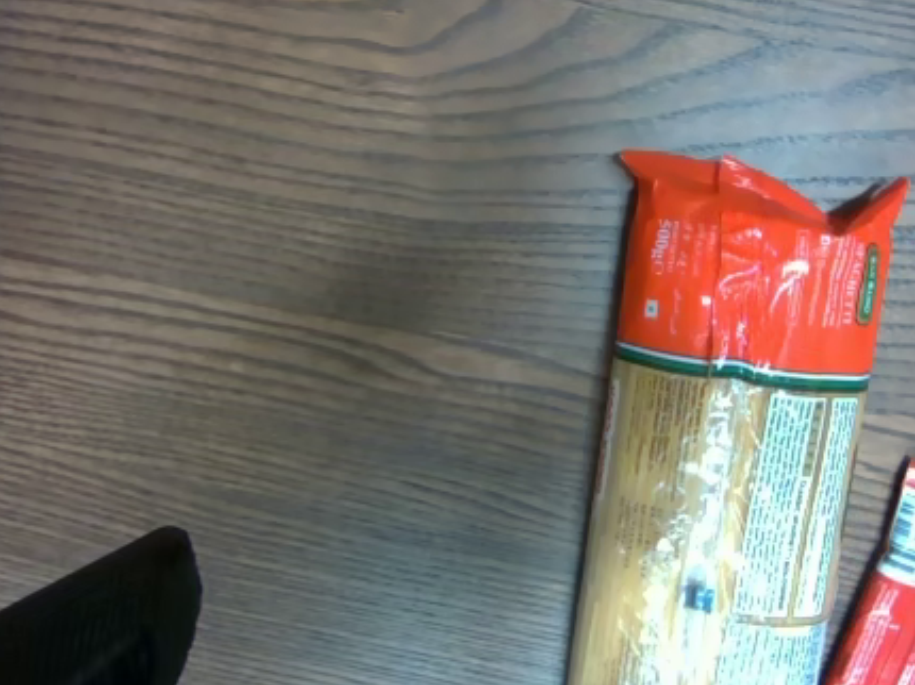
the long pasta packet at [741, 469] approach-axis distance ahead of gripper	10.2 centimeters
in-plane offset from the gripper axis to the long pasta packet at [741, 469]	right 5.9 centimeters, down 6.3 centimeters
